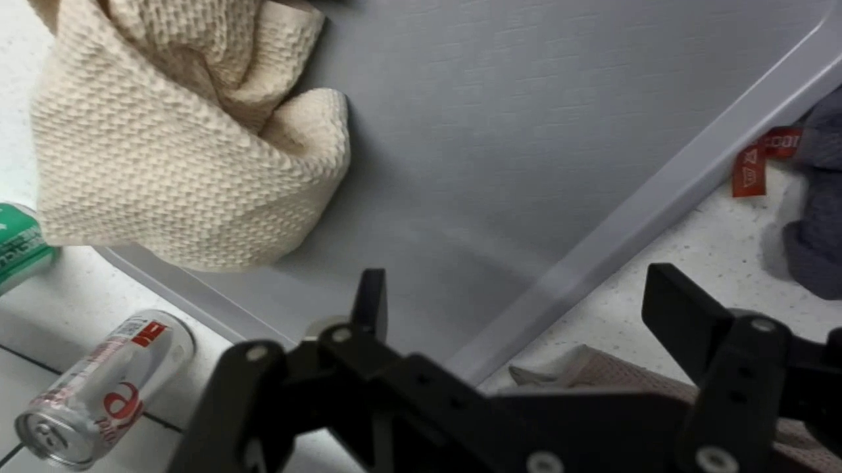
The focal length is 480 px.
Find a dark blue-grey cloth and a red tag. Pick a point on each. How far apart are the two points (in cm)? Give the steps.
Dark blue-grey cloth: at (811, 234), depth ~ 23.3 cm
Red tag: at (750, 166), depth ~ 22.0 cm
Difference in the image plane ~ 4.9 cm
Depth difference = 23.3 - 22.0 = 1.3 cm
Distance = sqrt(difference in the image plane**2 + depth difference**2) = sqrt(4.9**2 + 1.3**2) = 5.1 cm
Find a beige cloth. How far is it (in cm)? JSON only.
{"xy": [191, 169], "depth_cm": 21.1}
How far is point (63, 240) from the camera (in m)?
0.250
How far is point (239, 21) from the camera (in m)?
0.215
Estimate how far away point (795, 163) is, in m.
0.243
